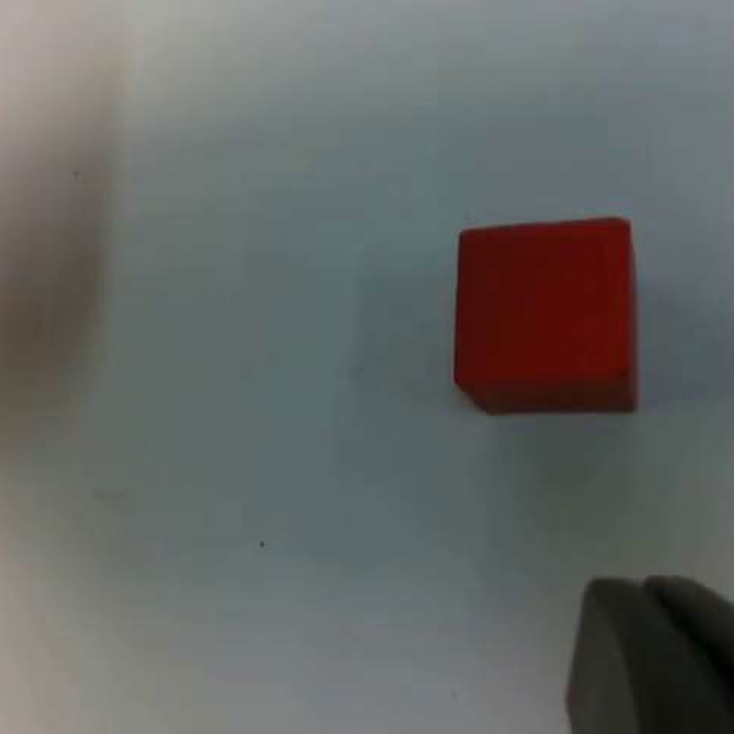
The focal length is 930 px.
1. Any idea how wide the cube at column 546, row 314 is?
2.0 inches
